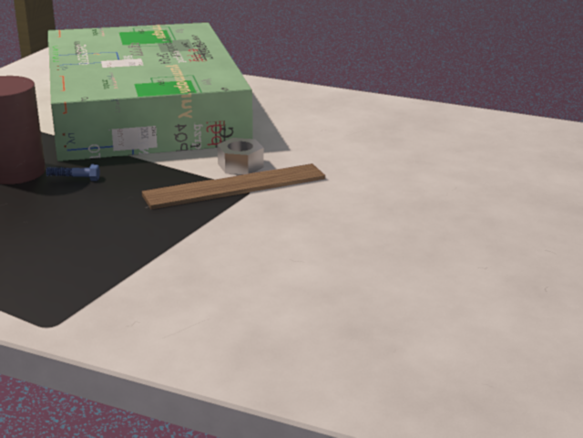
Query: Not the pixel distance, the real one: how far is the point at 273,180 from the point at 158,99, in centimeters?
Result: 14.0
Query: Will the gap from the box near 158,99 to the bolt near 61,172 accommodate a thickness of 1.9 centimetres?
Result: yes
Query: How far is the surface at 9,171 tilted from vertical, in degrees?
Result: 0
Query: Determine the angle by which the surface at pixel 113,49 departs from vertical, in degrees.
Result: 90
